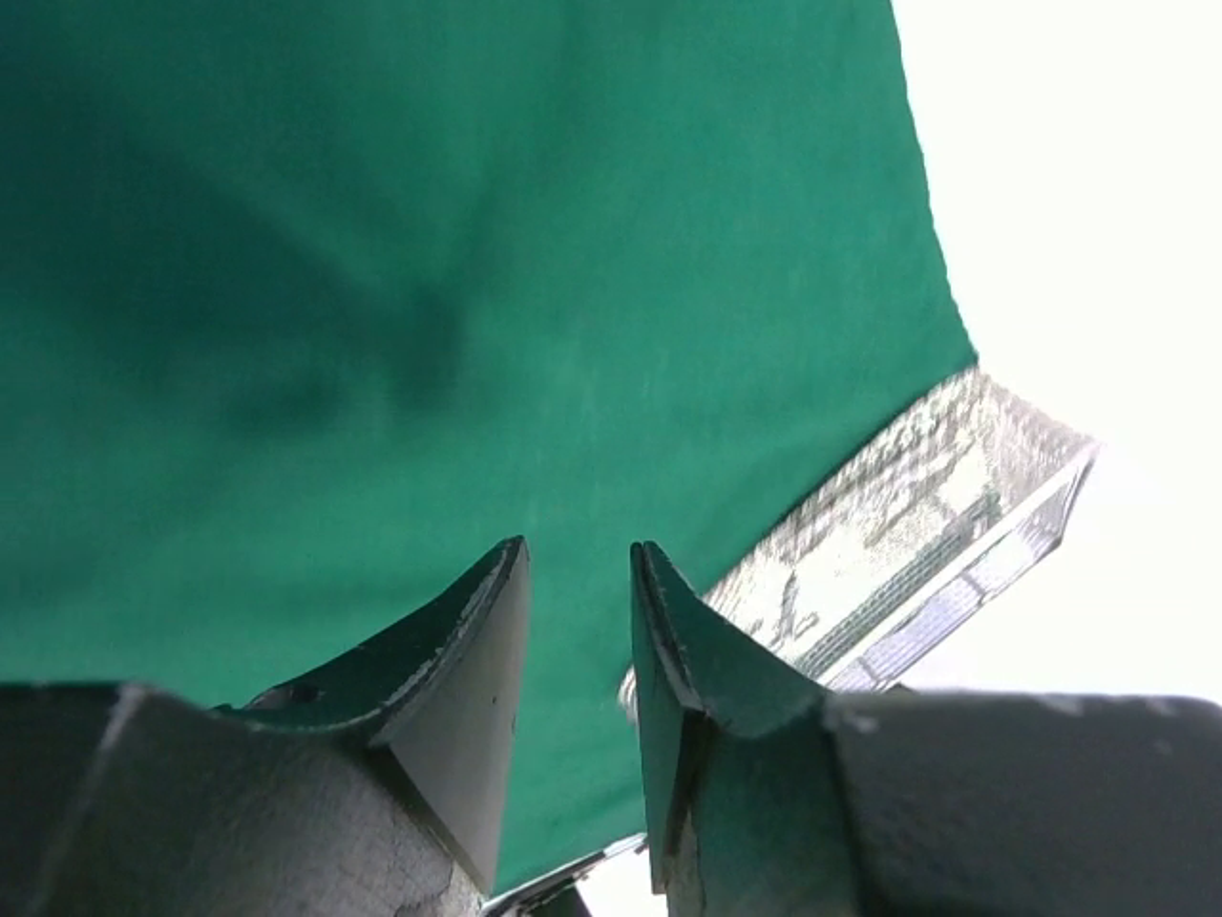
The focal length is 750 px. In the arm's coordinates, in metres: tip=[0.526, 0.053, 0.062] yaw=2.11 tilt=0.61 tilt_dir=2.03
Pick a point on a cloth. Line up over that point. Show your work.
Cloth: at (384, 287)
Going straight down, the gripper lands at: (478, 414)
Error right in the picture ~ -0.012 m
Error up in the picture ~ 0.044 m
Picture right, in the arm's axes = (cos(yaw), sin(yaw)) = (cos(2.11), sin(2.11)) = (-0.513, 0.858)
Picture up, in the arm's axes = (-sin(yaw), cos(yaw)) = (-0.858, -0.513)
Move = error right * picture right + error up * picture up = -0.012 * (-0.513, 0.858) + 0.044 * (-0.858, -0.513) = (-0.032, -0.033) m
Goal = tip + move = (0.526, 0.053) + (-0.032, -0.033) = (0.494, 0.020) m
Distance to move = sqrt((-0.032)**2 + (-0.033)**2) = 0.046 m
Lined up before the move (within 0.02 m)? 0.046 >= 0.02, so no
